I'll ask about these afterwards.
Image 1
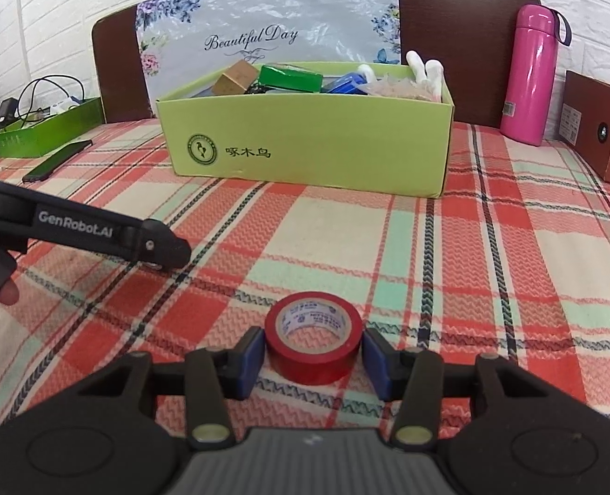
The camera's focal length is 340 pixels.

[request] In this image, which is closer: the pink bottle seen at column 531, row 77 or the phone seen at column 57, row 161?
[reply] the pink bottle
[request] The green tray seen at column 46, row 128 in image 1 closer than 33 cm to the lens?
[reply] no
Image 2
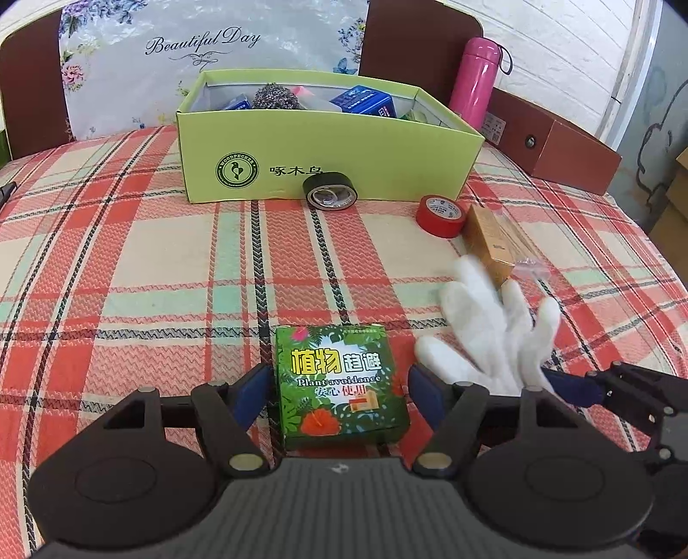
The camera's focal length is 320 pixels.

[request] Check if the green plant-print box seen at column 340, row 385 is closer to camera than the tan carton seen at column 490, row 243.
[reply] yes
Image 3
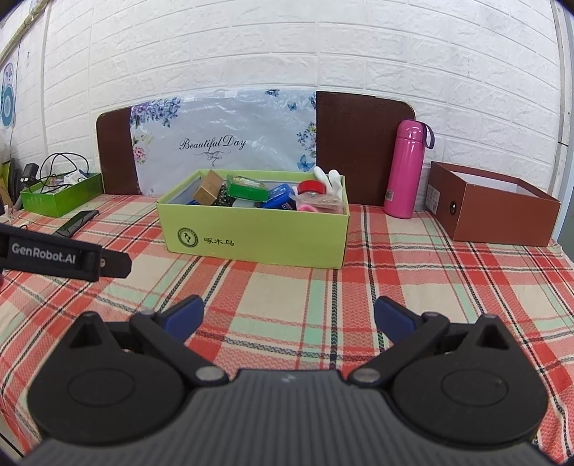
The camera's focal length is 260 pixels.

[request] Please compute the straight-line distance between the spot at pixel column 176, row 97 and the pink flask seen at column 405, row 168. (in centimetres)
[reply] approx. 54.3 cm
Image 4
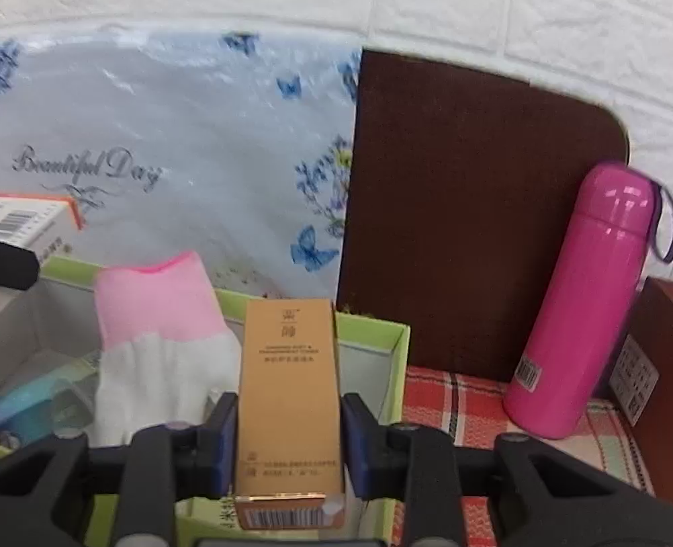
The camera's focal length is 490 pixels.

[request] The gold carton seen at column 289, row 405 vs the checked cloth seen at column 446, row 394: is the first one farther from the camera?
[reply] no
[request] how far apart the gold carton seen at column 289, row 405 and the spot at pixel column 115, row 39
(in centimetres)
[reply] approx. 36.5 cm
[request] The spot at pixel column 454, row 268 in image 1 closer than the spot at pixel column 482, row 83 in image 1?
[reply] yes
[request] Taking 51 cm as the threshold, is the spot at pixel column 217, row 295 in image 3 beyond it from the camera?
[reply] no
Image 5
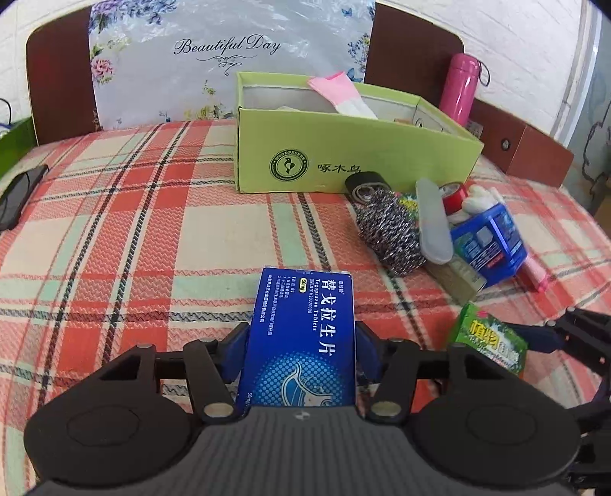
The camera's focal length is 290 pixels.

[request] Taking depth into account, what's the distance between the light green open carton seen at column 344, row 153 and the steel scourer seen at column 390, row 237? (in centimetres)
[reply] approx. 10.0 cm
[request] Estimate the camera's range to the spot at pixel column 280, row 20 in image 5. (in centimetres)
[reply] approx. 33.3 cm
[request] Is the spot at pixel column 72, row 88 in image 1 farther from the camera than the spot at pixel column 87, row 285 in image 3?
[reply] yes
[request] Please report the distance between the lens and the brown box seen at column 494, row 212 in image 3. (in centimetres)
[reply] approx. 37.4 cm
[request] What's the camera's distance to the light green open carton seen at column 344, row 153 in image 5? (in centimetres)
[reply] approx. 25.4 cm
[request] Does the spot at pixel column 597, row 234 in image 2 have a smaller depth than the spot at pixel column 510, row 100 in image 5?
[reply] yes
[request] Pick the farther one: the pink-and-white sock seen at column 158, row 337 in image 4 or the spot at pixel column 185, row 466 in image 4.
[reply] the pink-and-white sock seen at column 158, row 337 in image 4
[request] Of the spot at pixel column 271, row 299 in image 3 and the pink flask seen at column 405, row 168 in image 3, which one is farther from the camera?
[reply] the pink flask seen at column 405, row 168 in image 3
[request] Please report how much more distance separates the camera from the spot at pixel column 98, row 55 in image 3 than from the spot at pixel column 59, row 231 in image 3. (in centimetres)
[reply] approx. 7.2 cm
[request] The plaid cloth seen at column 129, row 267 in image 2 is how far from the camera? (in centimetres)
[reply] approx. 20.0 cm
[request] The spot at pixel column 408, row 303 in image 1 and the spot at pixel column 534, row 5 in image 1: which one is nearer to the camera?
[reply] the spot at pixel column 408, row 303 in image 1
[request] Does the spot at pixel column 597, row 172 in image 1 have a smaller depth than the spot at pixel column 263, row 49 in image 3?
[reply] yes
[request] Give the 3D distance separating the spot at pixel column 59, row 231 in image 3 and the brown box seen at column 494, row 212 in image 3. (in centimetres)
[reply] approx. 90.2 cm
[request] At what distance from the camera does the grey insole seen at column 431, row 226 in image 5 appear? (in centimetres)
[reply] approx. 22.1 cm
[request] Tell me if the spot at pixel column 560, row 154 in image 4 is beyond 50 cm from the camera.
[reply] no
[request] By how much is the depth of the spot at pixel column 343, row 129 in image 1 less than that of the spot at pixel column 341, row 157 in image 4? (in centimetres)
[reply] 9.5 cm
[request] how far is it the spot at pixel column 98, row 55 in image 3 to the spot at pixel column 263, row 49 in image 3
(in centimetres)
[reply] approx. 54.0 cm
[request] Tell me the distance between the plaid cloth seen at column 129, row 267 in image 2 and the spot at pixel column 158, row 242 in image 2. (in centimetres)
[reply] approx. 3.2 cm
